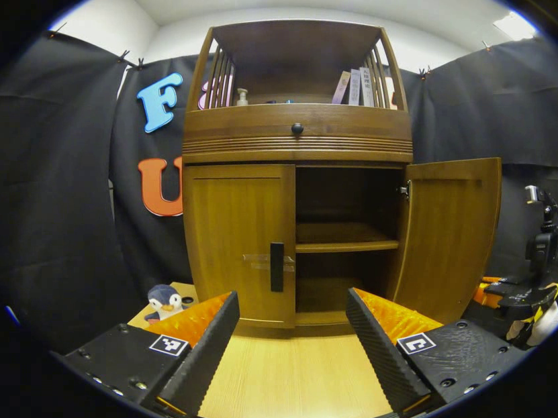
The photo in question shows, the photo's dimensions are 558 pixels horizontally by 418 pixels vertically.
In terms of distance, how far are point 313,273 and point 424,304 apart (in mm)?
507

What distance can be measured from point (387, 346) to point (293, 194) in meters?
0.396

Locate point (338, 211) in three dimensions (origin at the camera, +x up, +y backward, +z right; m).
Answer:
(-0.012, -0.765, 0.216)

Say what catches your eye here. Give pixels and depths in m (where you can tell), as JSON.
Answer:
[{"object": "tabletop", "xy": [293, 372]}, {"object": "wooden shoe cabinet", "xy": [297, 137], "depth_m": 0.423}]

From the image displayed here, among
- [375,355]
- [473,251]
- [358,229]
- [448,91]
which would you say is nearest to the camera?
[375,355]

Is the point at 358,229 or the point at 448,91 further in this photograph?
the point at 448,91

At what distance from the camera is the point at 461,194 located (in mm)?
251

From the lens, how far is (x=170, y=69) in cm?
74.6

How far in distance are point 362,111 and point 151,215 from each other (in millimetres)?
932

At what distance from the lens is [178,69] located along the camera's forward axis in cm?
75.3

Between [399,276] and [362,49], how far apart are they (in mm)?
828

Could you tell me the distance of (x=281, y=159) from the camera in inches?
17.04

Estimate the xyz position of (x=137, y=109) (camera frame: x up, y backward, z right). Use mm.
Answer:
(521, -758, -697)

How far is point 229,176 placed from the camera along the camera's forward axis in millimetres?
448

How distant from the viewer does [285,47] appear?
0.549 metres

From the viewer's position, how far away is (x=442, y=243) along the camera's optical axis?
298mm

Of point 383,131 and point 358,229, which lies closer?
point 383,131

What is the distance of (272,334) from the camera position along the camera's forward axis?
0.582m
